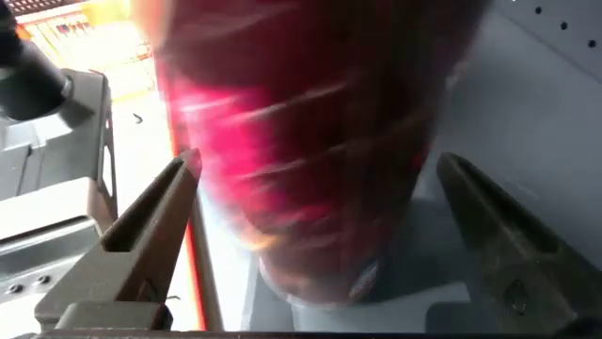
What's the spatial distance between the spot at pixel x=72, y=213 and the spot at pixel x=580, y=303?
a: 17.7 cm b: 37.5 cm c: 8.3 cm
b

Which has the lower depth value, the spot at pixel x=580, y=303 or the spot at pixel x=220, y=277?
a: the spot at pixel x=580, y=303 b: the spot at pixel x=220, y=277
a

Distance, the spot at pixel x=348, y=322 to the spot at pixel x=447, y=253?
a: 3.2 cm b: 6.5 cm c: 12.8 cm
b

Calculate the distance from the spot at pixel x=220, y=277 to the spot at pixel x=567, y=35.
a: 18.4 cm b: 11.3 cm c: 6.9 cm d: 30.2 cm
d

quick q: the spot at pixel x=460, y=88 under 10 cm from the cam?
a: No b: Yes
a

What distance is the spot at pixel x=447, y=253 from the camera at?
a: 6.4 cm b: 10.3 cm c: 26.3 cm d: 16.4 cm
d

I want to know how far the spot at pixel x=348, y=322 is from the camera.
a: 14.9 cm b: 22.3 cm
a

